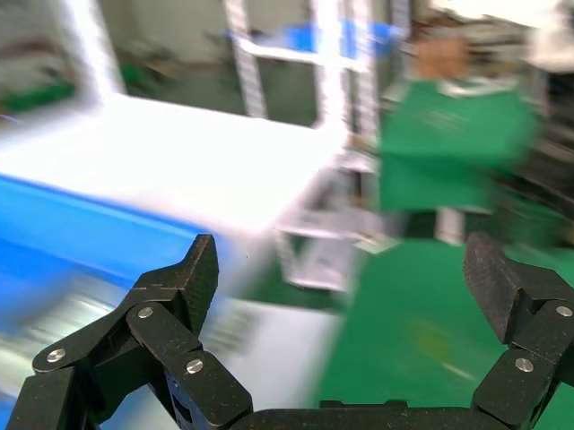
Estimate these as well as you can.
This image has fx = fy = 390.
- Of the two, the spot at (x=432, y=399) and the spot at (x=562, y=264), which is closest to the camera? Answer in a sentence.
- Comparing how far the spot at (x=432, y=399) and the spot at (x=562, y=264) are from the camera, the nearer is the spot at (x=432, y=399).
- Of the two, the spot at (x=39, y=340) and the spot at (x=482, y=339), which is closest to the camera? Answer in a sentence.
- Comparing how far the spot at (x=39, y=340) and the spot at (x=482, y=339) are from the camera, the nearer is the spot at (x=39, y=340).
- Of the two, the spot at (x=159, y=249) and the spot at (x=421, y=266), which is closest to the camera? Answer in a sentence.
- Comparing how far the spot at (x=159, y=249) and the spot at (x=421, y=266) are from the camera, the nearer is the spot at (x=159, y=249).
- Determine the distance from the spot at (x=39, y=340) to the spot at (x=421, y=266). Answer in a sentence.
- From the spot at (x=39, y=340) to the spot at (x=421, y=266) it is 62.8 centimetres.
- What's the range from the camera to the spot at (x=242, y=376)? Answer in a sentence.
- As far as I can tell, the spot at (x=242, y=376) is 72.2 centimetres from the camera.
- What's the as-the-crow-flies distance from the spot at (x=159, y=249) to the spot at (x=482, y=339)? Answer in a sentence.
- The straight-line distance between the spot at (x=159, y=249) and the spot at (x=482, y=339) is 49.6 centimetres.
